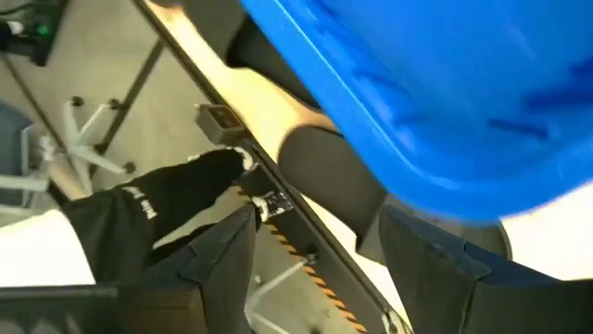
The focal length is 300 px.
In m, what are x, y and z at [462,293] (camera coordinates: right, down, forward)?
(0.036, 0.028, 0.064)

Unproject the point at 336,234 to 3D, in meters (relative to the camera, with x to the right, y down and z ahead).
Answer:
(0.051, 0.084, 0.361)

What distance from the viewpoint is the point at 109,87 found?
1754 millimetres

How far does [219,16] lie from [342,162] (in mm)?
220

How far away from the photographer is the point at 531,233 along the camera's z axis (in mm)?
287

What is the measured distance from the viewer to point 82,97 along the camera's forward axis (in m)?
1.89

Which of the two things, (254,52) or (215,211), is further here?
(215,211)

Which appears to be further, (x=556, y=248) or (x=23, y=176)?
(x=23, y=176)

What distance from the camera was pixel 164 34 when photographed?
0.46 metres

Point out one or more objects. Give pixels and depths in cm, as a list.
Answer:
- black slide (324, 167): 33.4 cm

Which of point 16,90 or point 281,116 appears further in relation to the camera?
point 16,90

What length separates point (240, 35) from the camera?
0.35 meters

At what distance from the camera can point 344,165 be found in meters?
0.32

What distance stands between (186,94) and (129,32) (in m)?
0.55

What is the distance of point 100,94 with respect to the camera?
5.912 feet

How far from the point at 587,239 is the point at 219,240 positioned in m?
0.34

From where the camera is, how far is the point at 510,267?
6.5 centimetres

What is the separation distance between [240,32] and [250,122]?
10.9 cm
